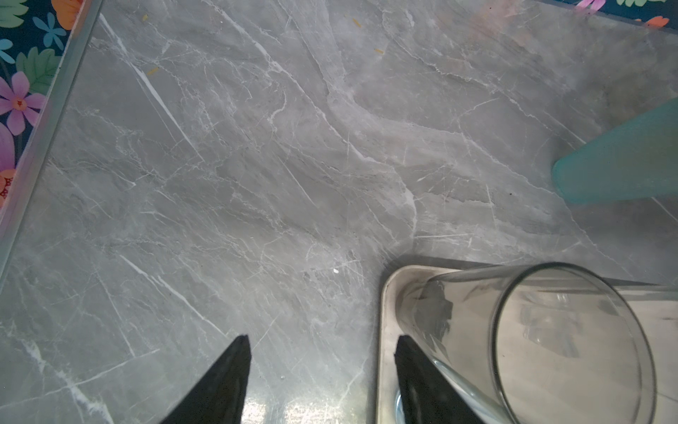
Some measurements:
<question>What depth does the camera see pixel (225, 115) at?
A. 0.266 m
B. 0.118 m
C. 0.178 m</question>
<answer>A. 0.266 m</answer>
<question>Identify the one closer to the camera: pixel (419, 83) or pixel (384, 230).
A. pixel (419, 83)
B. pixel (384, 230)</question>
<answer>B. pixel (384, 230)</answer>
<question>How far does pixel (189, 43) lie from the point of view of this shot?
A. 0.278 m
B. 0.406 m</question>
<answer>A. 0.278 m</answer>
<question>what is distance of pixel (101, 375) to the camera
A. 0.639 m
B. 0.208 m
C. 0.365 m
D. 1.120 m</question>
<answer>B. 0.208 m</answer>
<question>What's the camera's distance to pixel (106, 209)?
A. 0.156 m
B. 0.352 m
C. 0.234 m</question>
<answer>C. 0.234 m</answer>
